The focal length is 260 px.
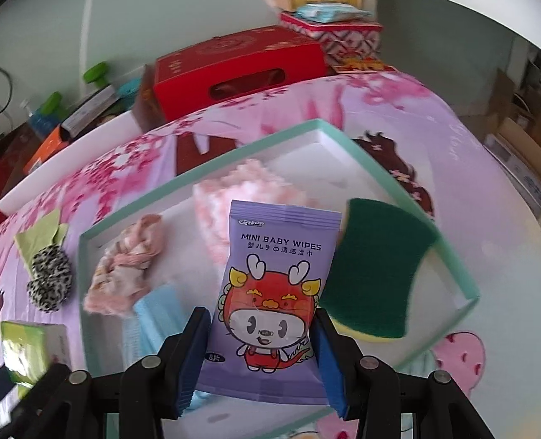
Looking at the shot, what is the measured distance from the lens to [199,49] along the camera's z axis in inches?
19.36

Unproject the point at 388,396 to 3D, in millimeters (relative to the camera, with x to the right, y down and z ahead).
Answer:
(34, 49, 54)

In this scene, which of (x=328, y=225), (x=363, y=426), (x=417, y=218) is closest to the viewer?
(x=363, y=426)

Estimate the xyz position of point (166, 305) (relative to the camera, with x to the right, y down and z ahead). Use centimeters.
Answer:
(-7.5, 6.1, 16.7)

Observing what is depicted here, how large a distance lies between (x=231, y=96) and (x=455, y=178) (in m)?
0.394

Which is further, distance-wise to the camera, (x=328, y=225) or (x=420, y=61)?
(x=420, y=61)

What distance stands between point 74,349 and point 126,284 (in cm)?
10.5

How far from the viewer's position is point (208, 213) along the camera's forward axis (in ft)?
0.711

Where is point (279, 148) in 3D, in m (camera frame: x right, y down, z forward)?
(0.010, -0.077, 0.269)

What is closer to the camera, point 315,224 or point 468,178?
point 315,224

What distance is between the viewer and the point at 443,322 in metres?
0.154

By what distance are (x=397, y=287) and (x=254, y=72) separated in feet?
1.448

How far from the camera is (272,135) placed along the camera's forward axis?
258 millimetres

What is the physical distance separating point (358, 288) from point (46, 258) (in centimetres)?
32.3

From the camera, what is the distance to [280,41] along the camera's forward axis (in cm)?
44.6

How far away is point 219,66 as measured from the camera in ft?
1.329

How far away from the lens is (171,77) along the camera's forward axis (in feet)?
1.300

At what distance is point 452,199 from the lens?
0.213 metres

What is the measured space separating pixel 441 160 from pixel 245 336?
28.2 centimetres

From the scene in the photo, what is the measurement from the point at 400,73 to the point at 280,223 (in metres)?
0.445

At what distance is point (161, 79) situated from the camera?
15.80 inches

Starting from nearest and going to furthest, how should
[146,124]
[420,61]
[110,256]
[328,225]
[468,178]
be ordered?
[328,225] < [110,256] < [468,178] < [146,124] < [420,61]

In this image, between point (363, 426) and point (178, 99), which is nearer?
point (363, 426)
